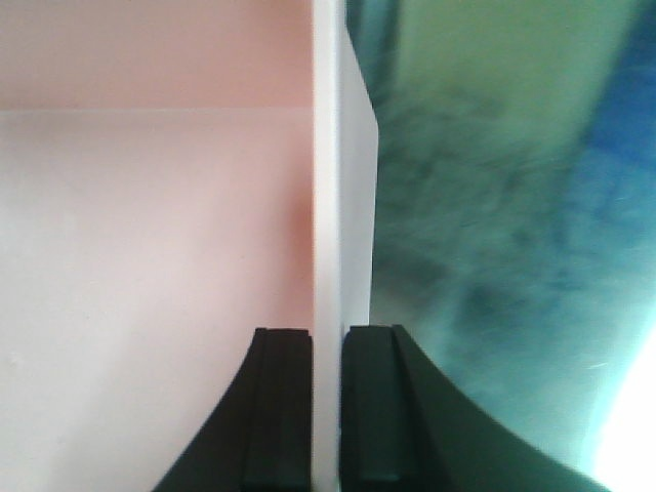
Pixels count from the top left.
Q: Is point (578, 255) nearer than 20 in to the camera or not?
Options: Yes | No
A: Yes
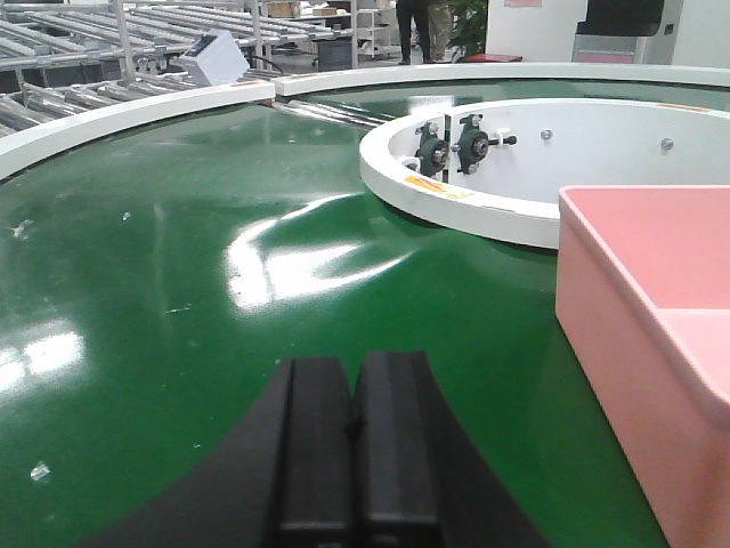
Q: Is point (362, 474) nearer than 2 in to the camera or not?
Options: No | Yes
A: No
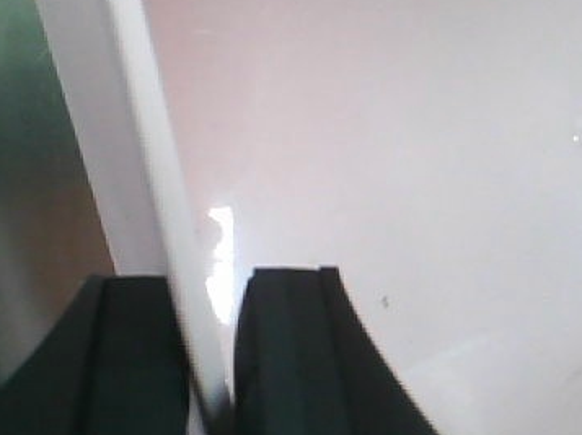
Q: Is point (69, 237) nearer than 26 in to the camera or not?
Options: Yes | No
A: Yes
